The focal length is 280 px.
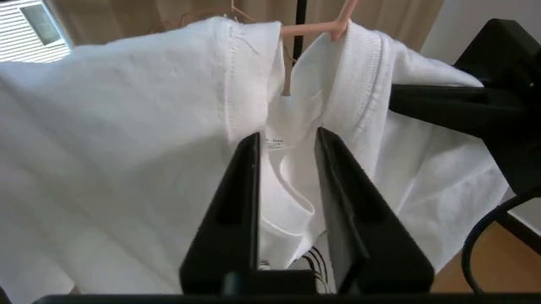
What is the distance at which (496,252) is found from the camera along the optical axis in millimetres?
1348

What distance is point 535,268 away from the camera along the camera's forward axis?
129.7 cm

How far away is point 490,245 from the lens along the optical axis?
137.1cm

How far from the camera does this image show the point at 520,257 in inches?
52.47

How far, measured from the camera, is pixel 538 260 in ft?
4.335

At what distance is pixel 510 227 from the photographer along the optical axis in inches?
55.44
